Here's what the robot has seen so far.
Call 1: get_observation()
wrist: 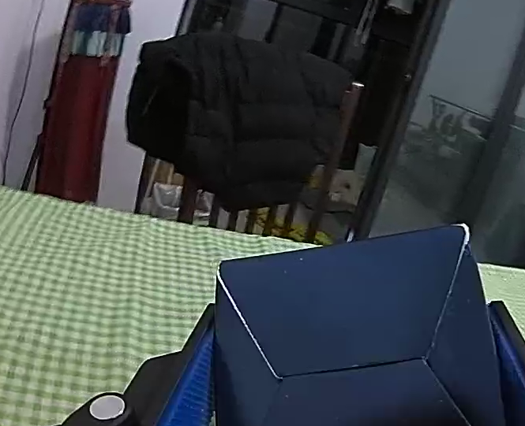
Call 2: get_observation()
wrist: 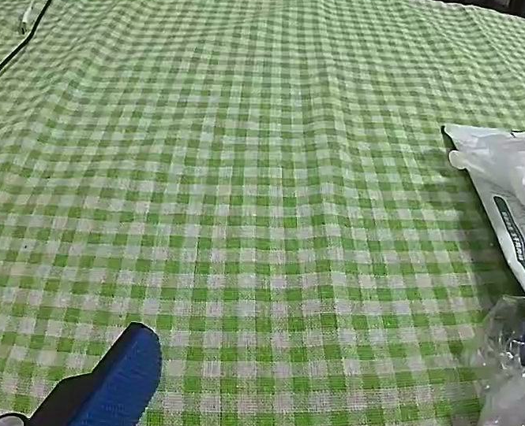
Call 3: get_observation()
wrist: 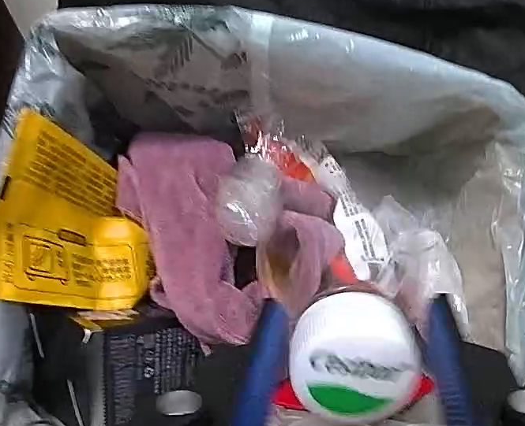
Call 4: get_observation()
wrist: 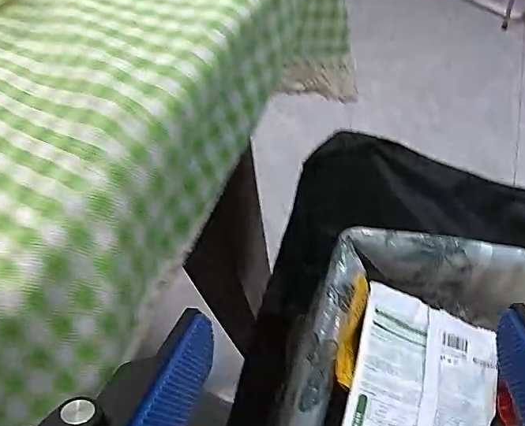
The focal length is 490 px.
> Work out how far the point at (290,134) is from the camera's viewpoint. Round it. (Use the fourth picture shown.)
about 1.2 metres
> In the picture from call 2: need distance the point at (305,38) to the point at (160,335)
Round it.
about 0.3 metres
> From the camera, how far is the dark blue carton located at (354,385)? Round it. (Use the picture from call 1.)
about 0.1 metres
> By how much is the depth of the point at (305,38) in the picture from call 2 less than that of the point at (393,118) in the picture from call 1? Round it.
1.8 metres
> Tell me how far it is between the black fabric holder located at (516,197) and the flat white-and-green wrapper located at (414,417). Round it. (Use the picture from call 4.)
about 0.3 metres
